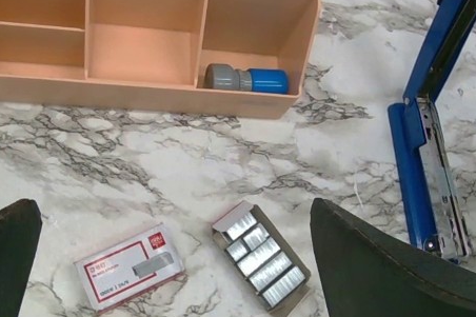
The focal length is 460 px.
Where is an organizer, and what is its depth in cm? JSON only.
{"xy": [61, 90], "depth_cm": 33.8}
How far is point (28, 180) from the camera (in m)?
0.337
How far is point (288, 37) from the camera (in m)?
0.378
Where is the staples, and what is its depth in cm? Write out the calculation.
Location: (261, 259)
Edges: (226, 213), (297, 302)
Span in pixels = sqrt((297 - 226)^2 + (302 - 213)^2) = 114 px
Actual span: about 8.5 cm
Distance from the camera = focal length * actual span / span in pixels = 460 * 8.5 / 114 = 34.3 cm
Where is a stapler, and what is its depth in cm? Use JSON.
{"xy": [430, 125], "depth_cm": 38.1}
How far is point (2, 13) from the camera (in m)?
0.342
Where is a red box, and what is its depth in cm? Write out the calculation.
Location: (130, 265)
Edges: (84, 289), (175, 248)
Span in pixels = sqrt((175 - 84)^2 + (289 - 248)^2) = 100 px
Actual span: about 6.7 cm
Distance from the camera = focal length * actual span / span in pixels = 460 * 6.7 / 100 = 30.8 cm
